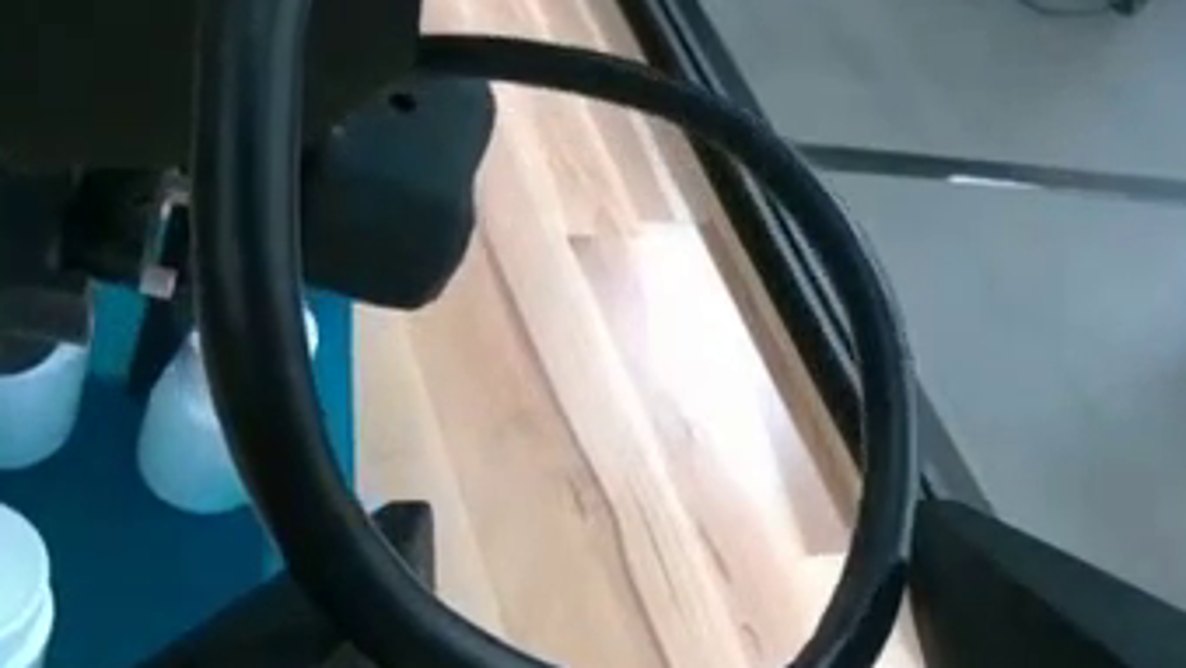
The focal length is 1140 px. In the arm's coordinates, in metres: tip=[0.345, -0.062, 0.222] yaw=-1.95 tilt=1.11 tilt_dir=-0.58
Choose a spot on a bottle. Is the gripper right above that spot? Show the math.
Bottle: pixel (190, 473)
Going straight down, the gripper lands: below the image
Error right in the image ≈ -0.051 m
Error up in the image ≈ 0.134 m
Image right, in the arm's axes = (cos(yaw), sin(yaw)) = (cos(-1.95), sin(-1.95)) = (-0.370, -0.929)
Image up, in the arm's axes = (-sin(yaw), cos(yaw)) = (0.929, -0.370)
Move = error right * image right + error up * image up = -0.051 * (-0.370, -0.929) + 0.134 * (0.929, -0.370) = (0.143, -0.002) m
Target = tip + move = (0.345, -0.062) + (0.143, -0.002) = (0.488, -0.064) m
Distance to move = sqrt(0.143^2 + (-0.002)^2) = 0.143 m
Lined up (within 0.02 m)? 0.143 >= 0.02, so no
